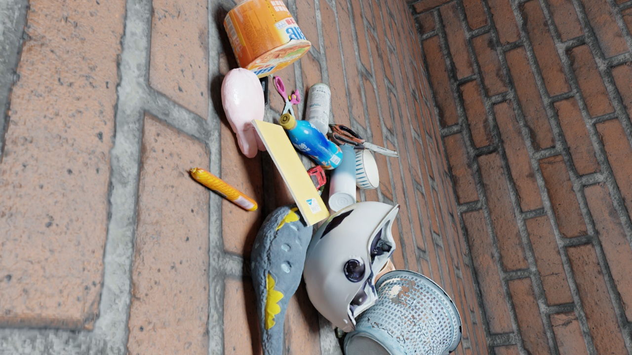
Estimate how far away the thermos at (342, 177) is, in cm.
111.8
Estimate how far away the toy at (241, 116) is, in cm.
81.9
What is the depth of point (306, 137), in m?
0.992
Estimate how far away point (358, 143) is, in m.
1.250
